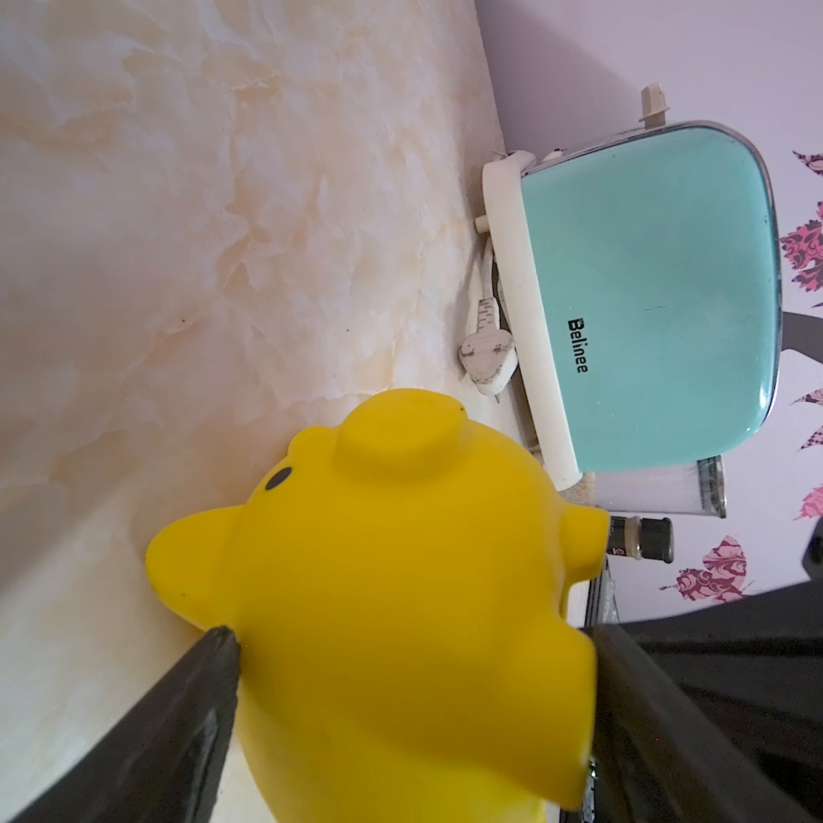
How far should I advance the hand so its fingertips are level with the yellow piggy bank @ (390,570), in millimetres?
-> 7mm.
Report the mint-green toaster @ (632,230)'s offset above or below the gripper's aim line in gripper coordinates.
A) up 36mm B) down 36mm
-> A
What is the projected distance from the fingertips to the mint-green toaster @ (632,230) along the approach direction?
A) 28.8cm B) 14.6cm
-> A
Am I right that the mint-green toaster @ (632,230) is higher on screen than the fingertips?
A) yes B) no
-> A
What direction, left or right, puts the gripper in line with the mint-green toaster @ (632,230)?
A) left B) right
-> B
